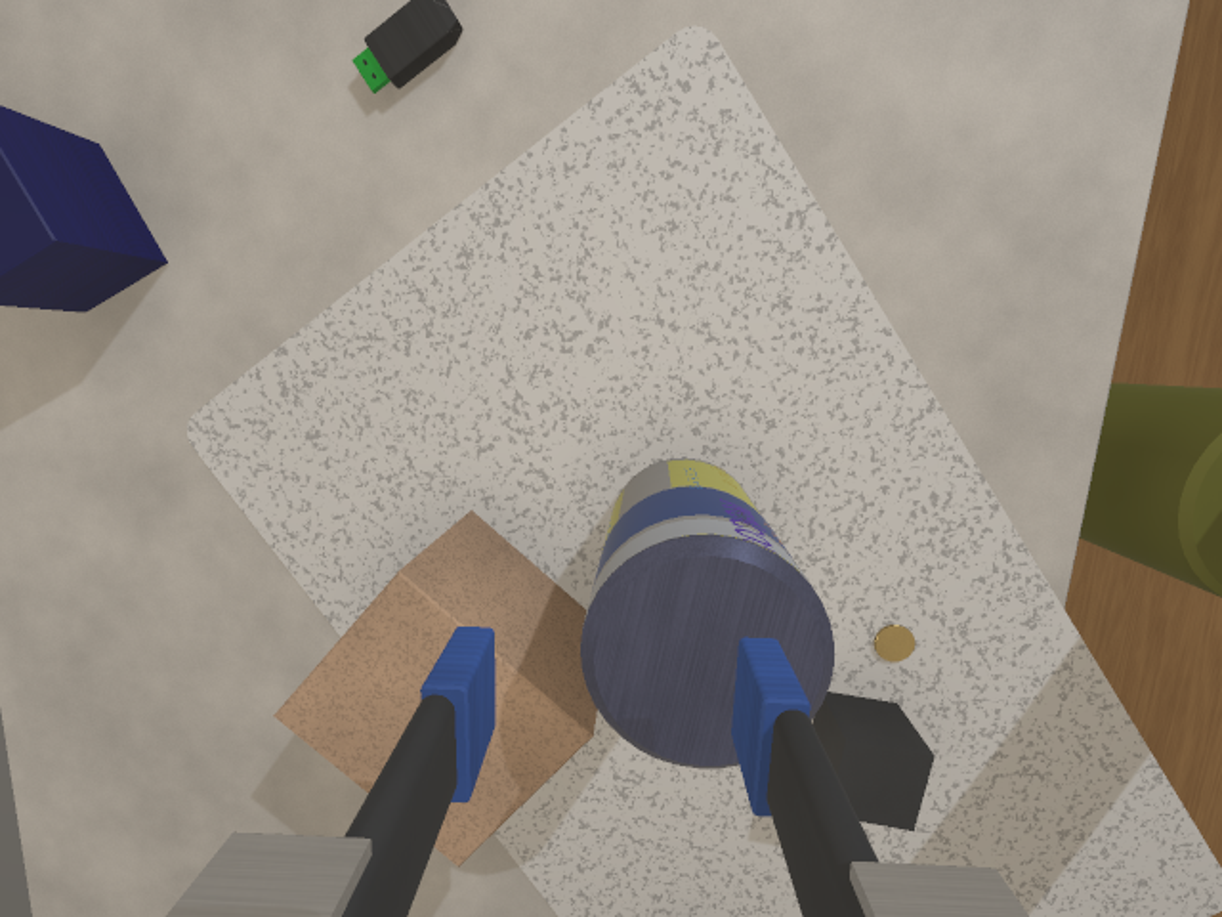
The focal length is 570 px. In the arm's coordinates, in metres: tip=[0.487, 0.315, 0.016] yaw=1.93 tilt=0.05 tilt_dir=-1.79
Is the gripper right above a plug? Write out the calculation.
Plug: at (407, 42)
Going straight down, the gripper lands at: (621, 619)
Error right in the picture ≈ -0.097 m
Error up in the picture ≈ 0.187 m
Picture right, in the arm's axes = (cos(yaw), sin(yaw)) = (cos(1.93), sin(1.93)) = (-0.352, 0.936)
Picture up, in the arm's axes = (-sin(yaw), cos(yaw)) = (-0.936, -0.352)
Move = error right × picture right + error up × picture up = -0.097 × (-0.352, 0.936) + 0.187 × (-0.936, -0.352) = (-0.141, -0.157) m
New position = tip + move = (0.487, 0.315) + (-0.141, -0.157) = (0.346, 0.158) m
Length of the move = √((-0.141)² + (-0.157)²) = 0.211 m
Lined up (within 0.02 m)? 0.211 ≥ 0.02, so no
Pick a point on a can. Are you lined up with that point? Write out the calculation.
Can: at (694, 612)
Going straight down, the gripper lands at: (621, 619)
Error right in the picture ≈ 0.018 m
Error up in the picture ≈ 0.003 m
Picture right, in the arm's axes = (cos(yaw), sin(yaw)) = (cos(1.93), sin(1.93)) = (-0.352, 0.936)
Picture up, in the arm's axes = (-sin(yaw), cos(yaw)) = (-0.936, -0.352)
Move = error right × picture right + error up × picture up = 0.018 × (-0.352, 0.936) + 0.003 × (-0.936, -0.352) = (-0.009, 0.016) m
New position = tip + move = (0.487, 0.315) + (-0.009, 0.016) = (0.478, 0.331) m
Length of the move = √((-0.009)² + 0.016²) = 0.018 m
Lined up (within 0.02 m)? 0.018 < 0.02, so yes
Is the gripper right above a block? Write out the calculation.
Block: at (65, 220)
Going straight down, the gripper lands at: (621, 619)
Error right in the picture ≈ -0.222 m
Error up in the picture ≈ 0.111 m
Picture right, in the arm's axes = (cos(yaw), sin(yaw)) = (cos(1.93), sin(1.93)) = (-0.352, 0.936)
Picture up, in the arm's axes = (-sin(yaw), cos(yaw)) = (-0.936, -0.352)
Move = error right × picture right + error up × picture up = -0.222 × (-0.352, 0.936) + 0.111 × (-0.936, -0.352) = (-0.026, -0.247) m
New position = tip + move = (0.487, 0.315) + (-0.026, -0.247) = (0.461, 0.068) m
Length of the move = √((-0.026)² + (-0.247)²) = 0.248 m
Lined up (within 0.02 m)? 0.248 ≥ 0.02, so no
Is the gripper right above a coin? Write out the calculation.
Coin: at (894, 642)
Going straight down, the gripper lands at: (621, 619)
Error right in the picture ≈ 0.124 m
Error up in the picture ≈ -0.063 m
Picture right, in the arm's axes = (cos(yaw), sin(yaw)) = (cos(1.93), sin(1.93)) = (-0.352, 0.936)
Picture up, in the arm's axes = (-sin(yaw), cos(yaw)) = (-0.936, -0.352)
Move = error right × picture right + error up × picture up = 0.124 × (-0.352, 0.936) + (-0.063) × (-0.936, -0.352) = (0.015, 0.138) m
New position = tip + move = (0.487, 0.315) + (0.015, 0.138) = (0.502, 0.453) m
Length of the move = √(0.015² + 0.138²) = 0.139 m
Lined up (within 0.02 m)? 0.139 ≥ 0.02, so no
